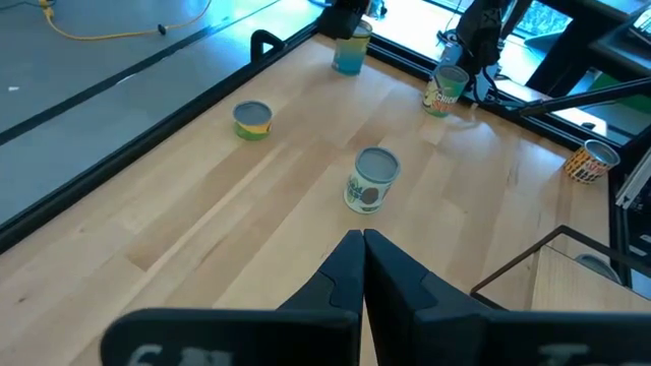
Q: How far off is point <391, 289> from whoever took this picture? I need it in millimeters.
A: 70 mm.
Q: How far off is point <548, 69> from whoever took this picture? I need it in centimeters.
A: 102.7 cm.
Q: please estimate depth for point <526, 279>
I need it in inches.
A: 19.1 in.
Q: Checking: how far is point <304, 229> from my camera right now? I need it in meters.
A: 0.474 m.
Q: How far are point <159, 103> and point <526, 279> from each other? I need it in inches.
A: 75.0 in.
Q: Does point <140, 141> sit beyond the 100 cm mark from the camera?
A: No.
